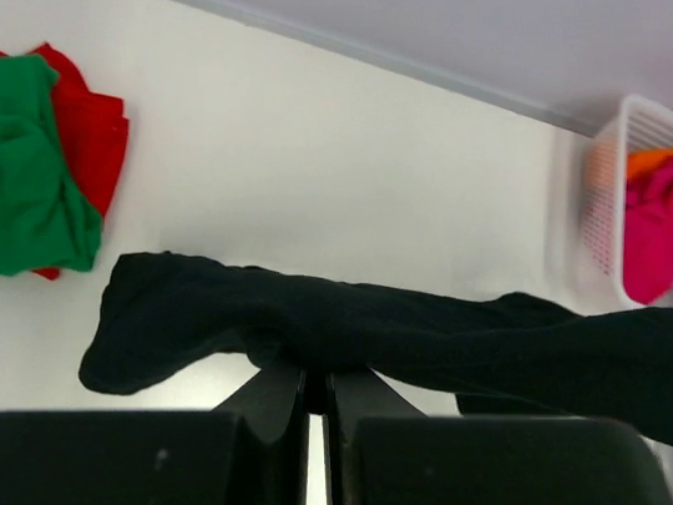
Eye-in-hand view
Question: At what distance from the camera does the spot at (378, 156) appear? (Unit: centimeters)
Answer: Approx. 70.4 cm

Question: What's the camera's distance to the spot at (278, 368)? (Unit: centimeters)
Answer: Approx. 10.2 cm

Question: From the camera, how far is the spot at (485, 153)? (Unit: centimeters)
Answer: Approx. 77.7 cm

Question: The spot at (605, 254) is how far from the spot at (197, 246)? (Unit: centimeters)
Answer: Approx. 57.2 cm

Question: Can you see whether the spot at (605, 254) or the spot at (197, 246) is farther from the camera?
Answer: The spot at (605, 254)

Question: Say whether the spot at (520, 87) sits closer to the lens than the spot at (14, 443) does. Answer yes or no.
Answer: No

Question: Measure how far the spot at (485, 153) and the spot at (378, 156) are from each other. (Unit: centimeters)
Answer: Approx. 19.0 cm

